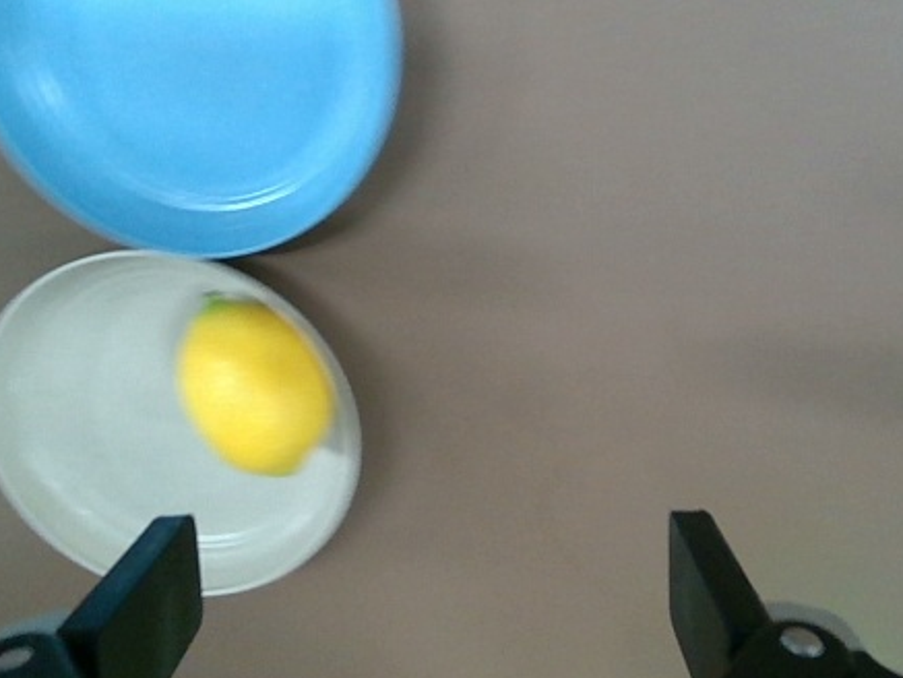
To hide the lemon, which half of the photo should you cover, the right or left?
A) right
B) left
=> B)
Is the lemon lost if only the left half of the frame is kept?
A) yes
B) no
=> B)
